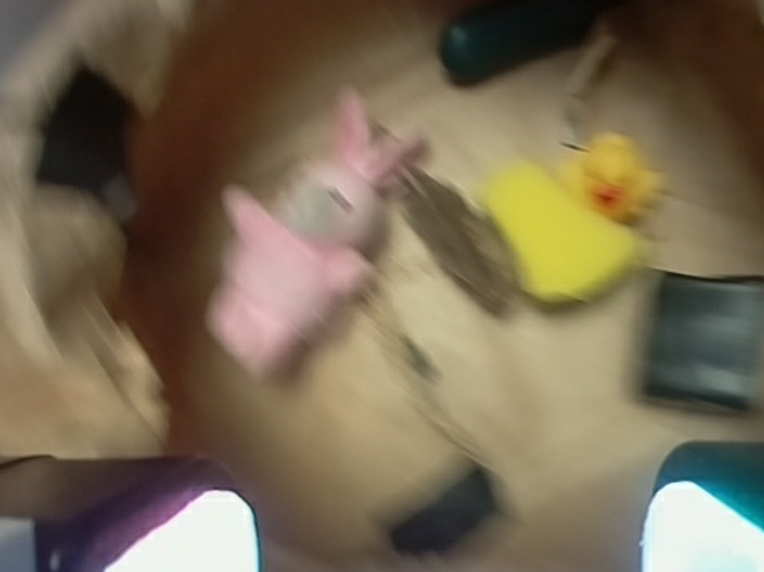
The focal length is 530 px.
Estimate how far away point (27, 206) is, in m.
0.12
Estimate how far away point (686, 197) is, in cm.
20.7
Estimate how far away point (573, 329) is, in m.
0.20
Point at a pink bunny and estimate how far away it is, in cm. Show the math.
Position in the image: (285, 282)
Endpoints: (231, 355), (296, 234)
Apparent span = sqrt((296 - 231)**2 + (355 - 234)**2) = 137 px
Real span ~ 4.8 cm
Depth = focal length * real span / apparent span = 530 * 4.8 / 137 = 18.6 cm
